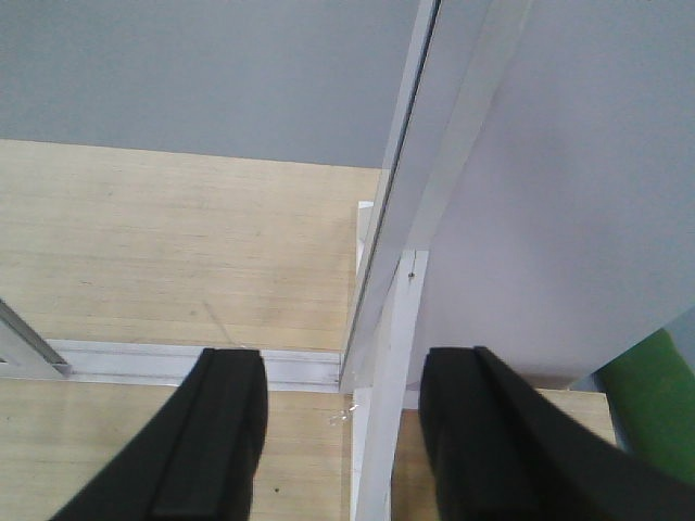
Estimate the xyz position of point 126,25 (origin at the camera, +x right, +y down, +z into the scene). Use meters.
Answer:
(-0.715, -0.703, 1.753)

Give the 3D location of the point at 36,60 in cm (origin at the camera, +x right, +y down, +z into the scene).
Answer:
(-86.8, -51.0, 151.3)

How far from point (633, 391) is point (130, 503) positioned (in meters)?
1.208

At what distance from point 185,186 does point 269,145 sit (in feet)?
1.106

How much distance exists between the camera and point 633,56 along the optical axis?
375 mm

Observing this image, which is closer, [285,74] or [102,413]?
[102,413]

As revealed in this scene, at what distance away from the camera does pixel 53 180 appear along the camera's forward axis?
1.292m

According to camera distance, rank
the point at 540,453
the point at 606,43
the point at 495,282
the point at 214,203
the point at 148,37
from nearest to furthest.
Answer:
the point at 540,453
the point at 606,43
the point at 495,282
the point at 214,203
the point at 148,37

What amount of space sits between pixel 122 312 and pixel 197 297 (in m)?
0.150

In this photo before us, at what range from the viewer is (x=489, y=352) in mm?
113

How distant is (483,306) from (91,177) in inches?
40.29

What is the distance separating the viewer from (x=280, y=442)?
100.2 cm

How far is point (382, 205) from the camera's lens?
502 mm

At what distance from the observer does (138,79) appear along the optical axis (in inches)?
59.76

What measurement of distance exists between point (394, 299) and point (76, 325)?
77.0 centimetres

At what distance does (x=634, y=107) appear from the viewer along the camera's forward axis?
16.39 inches

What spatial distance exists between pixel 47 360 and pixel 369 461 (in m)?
0.632

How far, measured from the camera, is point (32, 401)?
3.266 feet

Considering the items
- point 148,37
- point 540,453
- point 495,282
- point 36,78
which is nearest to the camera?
point 540,453

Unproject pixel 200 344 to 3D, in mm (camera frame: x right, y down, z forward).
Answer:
(-277, 191, 1015)

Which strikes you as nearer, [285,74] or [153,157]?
[153,157]

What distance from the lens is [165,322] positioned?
1.113m
